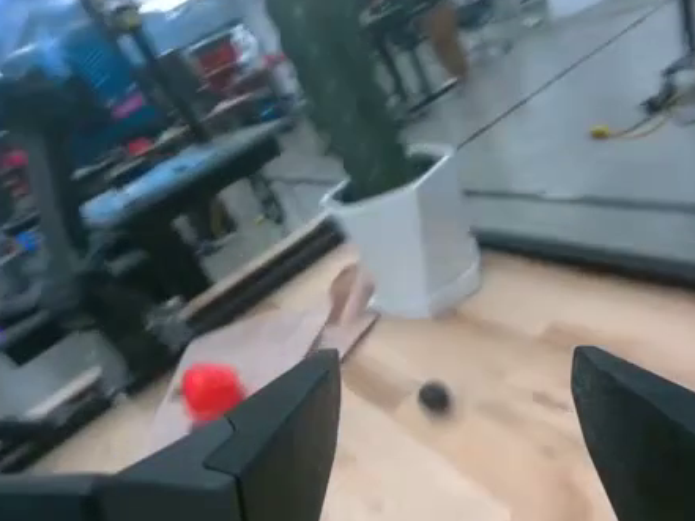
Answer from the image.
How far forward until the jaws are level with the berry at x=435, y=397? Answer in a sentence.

Along the gripper's pointing direction, the berry at x=435, y=397 lies ahead of the fingertips by 254mm.

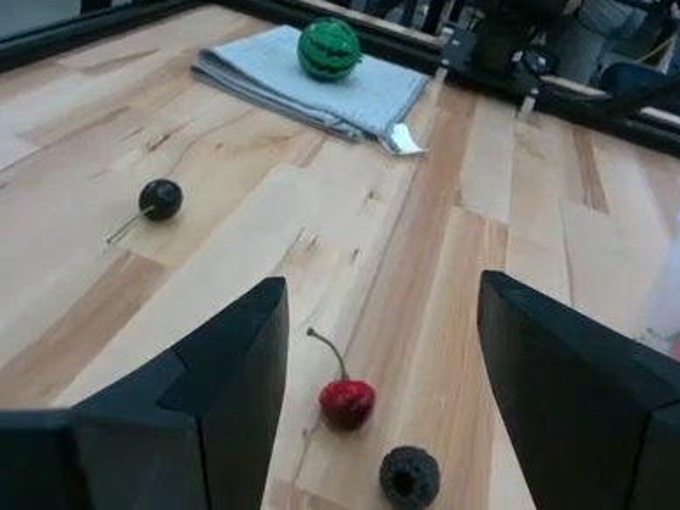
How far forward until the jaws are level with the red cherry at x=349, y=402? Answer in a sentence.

Along the gripper's pointing direction, the red cherry at x=349, y=402 lies ahead of the fingertips by 100mm.

